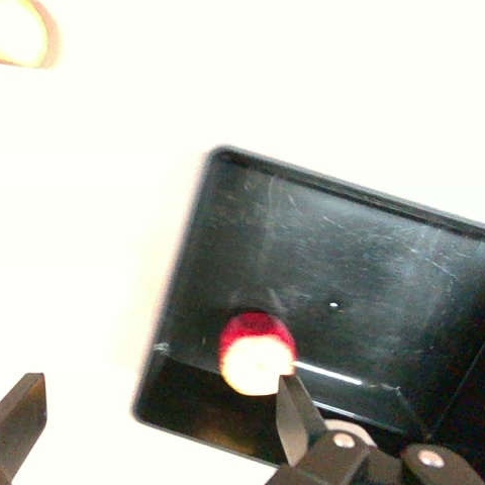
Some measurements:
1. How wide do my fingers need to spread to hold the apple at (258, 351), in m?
0.068 m
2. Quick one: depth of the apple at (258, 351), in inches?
13.3 in
